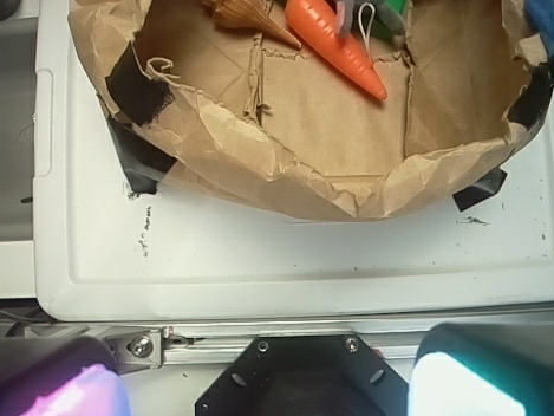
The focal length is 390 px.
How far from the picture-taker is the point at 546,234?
0.289m

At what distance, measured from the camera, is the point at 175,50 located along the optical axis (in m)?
0.287

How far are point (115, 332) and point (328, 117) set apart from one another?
22.0 centimetres

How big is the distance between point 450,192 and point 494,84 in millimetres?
151

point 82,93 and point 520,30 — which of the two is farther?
point 82,93

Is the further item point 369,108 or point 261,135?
point 369,108

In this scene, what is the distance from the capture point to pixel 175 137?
0.556 ft

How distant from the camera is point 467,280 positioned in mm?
285

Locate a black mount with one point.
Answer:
(305,413)

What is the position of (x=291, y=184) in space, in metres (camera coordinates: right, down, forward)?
(0.006, -0.009, 0.160)

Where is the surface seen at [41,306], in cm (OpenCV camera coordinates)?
(-18.2, 7.6, 28.4)

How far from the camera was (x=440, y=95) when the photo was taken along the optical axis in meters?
0.283

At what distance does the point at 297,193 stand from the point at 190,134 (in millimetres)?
52

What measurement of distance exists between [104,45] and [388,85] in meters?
0.195

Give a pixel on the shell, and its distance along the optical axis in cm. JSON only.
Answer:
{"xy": [240, 5], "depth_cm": 26.5}

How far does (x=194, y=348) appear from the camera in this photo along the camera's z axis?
284 millimetres

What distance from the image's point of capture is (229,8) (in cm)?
26.6

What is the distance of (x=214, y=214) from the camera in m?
0.288

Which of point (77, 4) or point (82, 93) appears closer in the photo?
point (77, 4)
